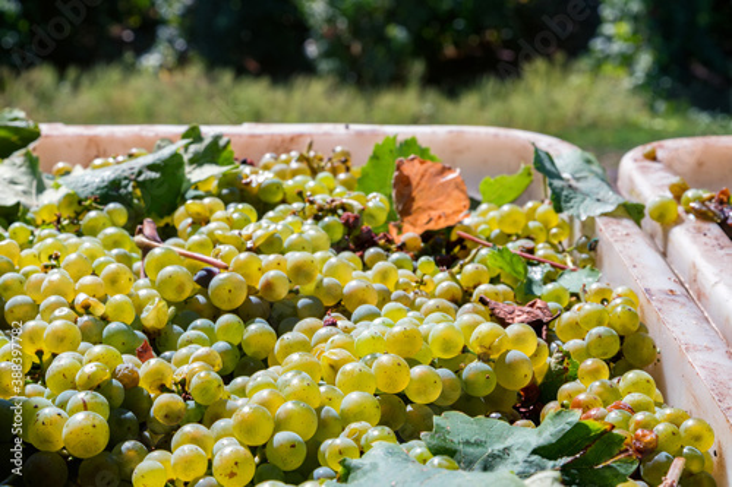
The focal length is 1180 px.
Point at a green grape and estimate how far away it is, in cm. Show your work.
Pixel: (47, 429)
Opposite edges: (43, 451), (54, 407)
Size in pixels = √((54 − 43)² + (451 − 407)²) = 45 px
Physical size ≈ 1.4 cm
Depth = focal length × physical size / size in pixels = 1180 × 1.4 / 45 = 36.7 cm
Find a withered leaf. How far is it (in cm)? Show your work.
Pixel: (428, 195)
Opposite edges: (394, 174), (463, 215)
Size in pixels = √((463 − 394)² + (215 − 174)²) = 80 px
Physical size ≈ 3.7 cm
Depth = focal length × physical size / size in pixels = 1180 × 3.7 / 80 = 54.6 cm
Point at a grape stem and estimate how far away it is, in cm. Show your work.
Pixel: (516, 252)
Opposite edges: (457, 233), (576, 269)
Size in pixels = √((576 − 457)² + (269 − 233)²) = 124 px
Physical size ≈ 5.4 cm
Depth = focal length × physical size / size in pixels = 1180 × 5.4 / 124 = 51.4 cm
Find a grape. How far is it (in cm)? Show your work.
Pixel: (85, 435)
Opposite edges: (66, 448), (104, 420)
Size in pixels = √((104 − 66)² + (448 − 420)²) = 47 px
Physical size ≈ 1.4 cm
Depth = focal length × physical size / size in pixels = 1180 × 1.4 / 47 = 35.1 cm
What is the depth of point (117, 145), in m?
0.647
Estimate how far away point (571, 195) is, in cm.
55.3
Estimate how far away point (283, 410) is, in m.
0.358
